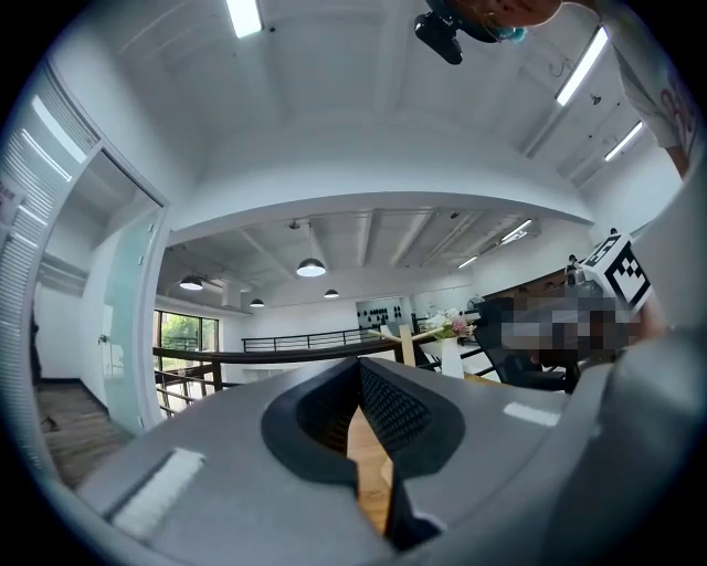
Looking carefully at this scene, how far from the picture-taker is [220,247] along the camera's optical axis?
3.576 meters

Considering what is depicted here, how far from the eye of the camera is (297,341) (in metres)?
6.318

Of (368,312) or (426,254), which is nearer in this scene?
(426,254)

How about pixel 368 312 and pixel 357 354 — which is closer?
pixel 357 354

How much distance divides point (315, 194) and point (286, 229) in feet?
8.940

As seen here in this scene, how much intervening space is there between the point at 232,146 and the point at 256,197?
120.2cm

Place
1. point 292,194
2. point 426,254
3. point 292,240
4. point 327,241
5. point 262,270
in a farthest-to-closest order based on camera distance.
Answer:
1. point 426,254
2. point 262,270
3. point 327,241
4. point 292,240
5. point 292,194

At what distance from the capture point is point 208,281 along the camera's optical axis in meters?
3.334

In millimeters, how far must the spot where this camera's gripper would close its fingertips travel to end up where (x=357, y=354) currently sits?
1001

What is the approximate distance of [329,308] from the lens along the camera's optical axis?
6734 millimetres

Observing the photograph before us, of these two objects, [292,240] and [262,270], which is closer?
[292,240]

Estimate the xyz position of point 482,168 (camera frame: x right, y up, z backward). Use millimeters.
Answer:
(1547, 1332, -1521)

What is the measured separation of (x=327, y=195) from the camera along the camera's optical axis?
1.289 m

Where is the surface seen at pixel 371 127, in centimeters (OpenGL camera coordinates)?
(18.9, 180.7, -159.5)

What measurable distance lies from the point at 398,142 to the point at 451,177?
2.356 feet

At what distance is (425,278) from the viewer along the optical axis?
279.23 inches

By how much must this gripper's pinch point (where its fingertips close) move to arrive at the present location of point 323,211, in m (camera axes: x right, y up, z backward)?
(-0.309, 0.651, -1.331)

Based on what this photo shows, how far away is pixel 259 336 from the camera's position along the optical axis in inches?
240.56

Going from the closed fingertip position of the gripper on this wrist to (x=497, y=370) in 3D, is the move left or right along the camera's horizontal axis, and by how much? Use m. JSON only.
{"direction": "right", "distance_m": 0.837}

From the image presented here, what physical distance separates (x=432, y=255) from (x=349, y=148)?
550.2cm

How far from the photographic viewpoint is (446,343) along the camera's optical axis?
0.600m

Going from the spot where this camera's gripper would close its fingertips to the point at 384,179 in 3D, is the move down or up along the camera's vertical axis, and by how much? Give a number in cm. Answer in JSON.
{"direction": "up", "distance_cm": 93.5}

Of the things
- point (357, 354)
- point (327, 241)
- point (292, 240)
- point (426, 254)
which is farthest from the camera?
point (426, 254)

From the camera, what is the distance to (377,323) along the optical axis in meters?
7.395

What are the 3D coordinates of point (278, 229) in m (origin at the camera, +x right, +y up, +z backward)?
(-1.809, 1.118, -3.602)

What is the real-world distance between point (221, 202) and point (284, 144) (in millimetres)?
962

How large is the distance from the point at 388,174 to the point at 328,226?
9.458ft
